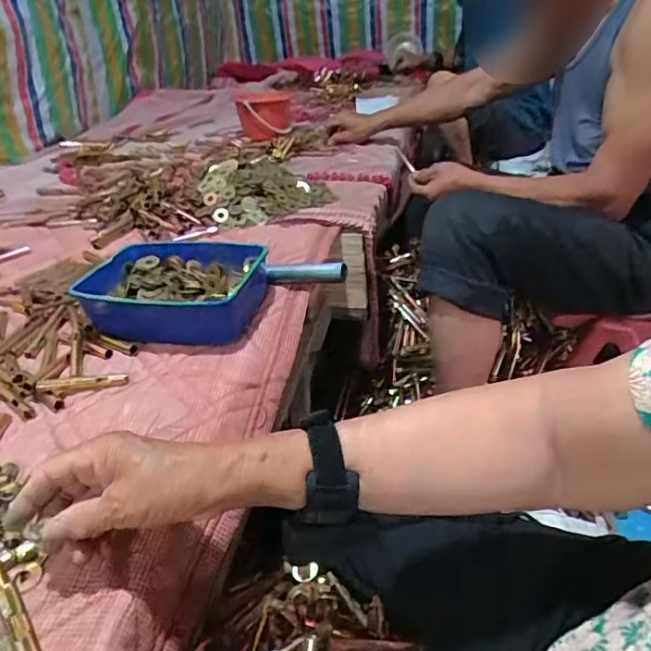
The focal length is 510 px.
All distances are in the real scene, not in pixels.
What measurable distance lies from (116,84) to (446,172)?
4.279 ft

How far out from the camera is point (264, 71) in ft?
7.769

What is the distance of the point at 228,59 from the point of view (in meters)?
2.368

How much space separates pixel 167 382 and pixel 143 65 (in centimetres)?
174.1

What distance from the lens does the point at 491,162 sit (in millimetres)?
2010

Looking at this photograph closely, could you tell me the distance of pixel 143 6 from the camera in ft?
5.668

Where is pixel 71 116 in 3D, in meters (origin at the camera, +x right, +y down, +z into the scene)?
(-0.764, -0.627, 1.545)

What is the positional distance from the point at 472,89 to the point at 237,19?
5.037 ft

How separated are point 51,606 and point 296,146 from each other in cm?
117.1

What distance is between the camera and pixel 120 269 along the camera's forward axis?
2.150ft

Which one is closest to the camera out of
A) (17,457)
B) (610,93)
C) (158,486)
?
(158,486)

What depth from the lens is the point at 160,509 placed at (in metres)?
0.329

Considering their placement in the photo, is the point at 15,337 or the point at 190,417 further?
the point at 15,337

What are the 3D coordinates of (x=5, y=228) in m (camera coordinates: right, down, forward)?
(-0.588, -0.177, 0.942)

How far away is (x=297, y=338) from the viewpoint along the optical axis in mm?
611

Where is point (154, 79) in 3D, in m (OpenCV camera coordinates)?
(-0.653, -0.943, 1.965)

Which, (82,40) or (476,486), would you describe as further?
(82,40)

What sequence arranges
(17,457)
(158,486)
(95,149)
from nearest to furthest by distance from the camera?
(158,486)
(17,457)
(95,149)

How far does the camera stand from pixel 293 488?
35.2 centimetres

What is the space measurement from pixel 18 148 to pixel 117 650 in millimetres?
1432

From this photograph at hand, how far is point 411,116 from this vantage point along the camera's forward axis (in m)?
1.322

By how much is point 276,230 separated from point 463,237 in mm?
298

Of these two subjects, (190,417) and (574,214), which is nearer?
(190,417)
